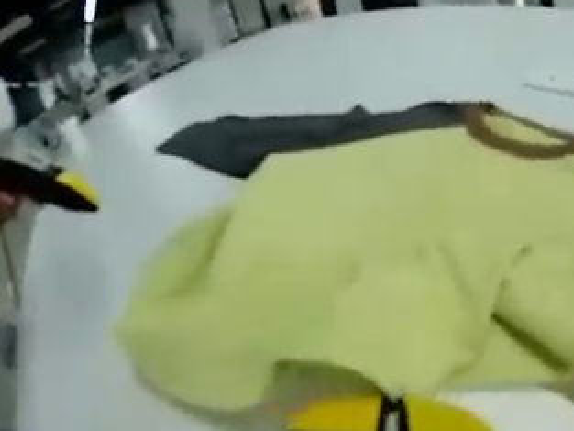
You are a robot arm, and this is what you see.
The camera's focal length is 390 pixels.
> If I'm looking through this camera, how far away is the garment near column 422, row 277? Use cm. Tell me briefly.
Depth: 16 centimetres.
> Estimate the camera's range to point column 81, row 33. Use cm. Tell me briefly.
Close to 458 centimetres.
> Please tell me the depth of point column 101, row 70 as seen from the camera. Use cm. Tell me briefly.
Approximately 494 centimetres.
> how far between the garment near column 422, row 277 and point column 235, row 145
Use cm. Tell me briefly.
Looks like 33 centimetres.
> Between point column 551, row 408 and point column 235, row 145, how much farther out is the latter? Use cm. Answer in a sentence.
That's about 34 centimetres.
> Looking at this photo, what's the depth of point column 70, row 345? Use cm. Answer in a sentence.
Its depth is about 26 centimetres.
